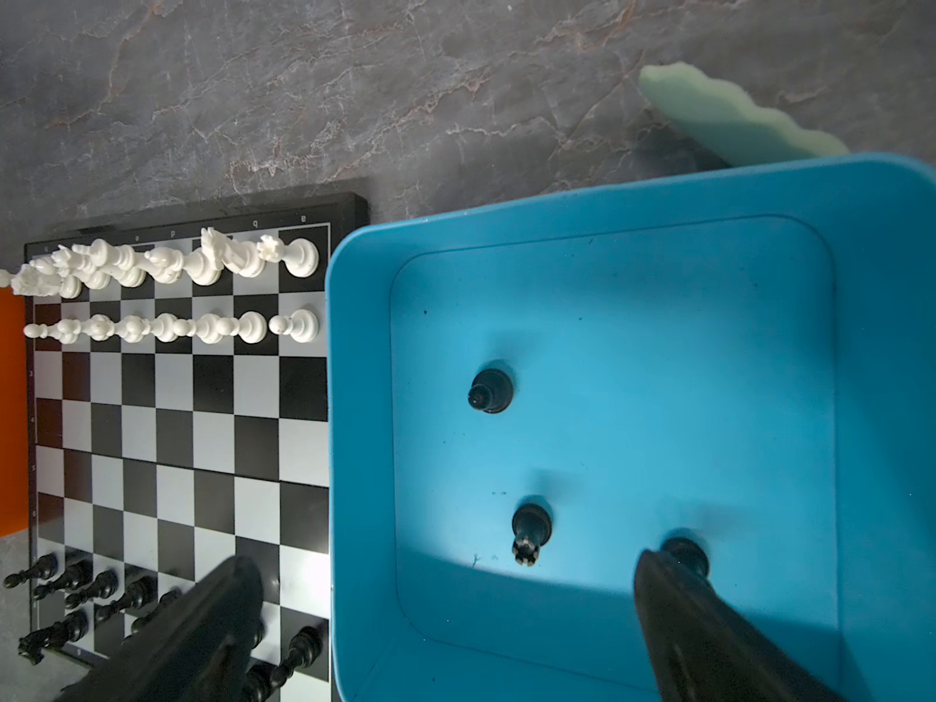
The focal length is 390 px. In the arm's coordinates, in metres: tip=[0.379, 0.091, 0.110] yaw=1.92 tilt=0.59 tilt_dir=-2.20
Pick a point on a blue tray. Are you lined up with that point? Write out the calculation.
Blue tray: pixel (893, 364)
Where the gripper would land: (513, 465)
Offset right in the image ~ 0.118 m
Offset up in the image ~ 0.045 m
Image right, in the arm's axes = (cos(yaw), sin(yaw)) = (cos(1.92), sin(1.92)) = (-0.342, 0.940)
Image up, in the arm's axes = (-sin(yaw), cos(yaw)) = (-0.940, -0.342)
Move = offset right * image right + offset up * image up = 0.118 * (-0.342, 0.940) + 0.045 * (-0.940, -0.342) = (-0.083, 0.096) m
New position = tip + move = (0.379, 0.091) + (-0.083, 0.096) = (0.296, 0.187) m
Length of the move = sqrt((-0.083)**2 + 0.096**2) = 0.127 m
Lined up (within 0.02 m)? 0.127 >= 0.02, so no
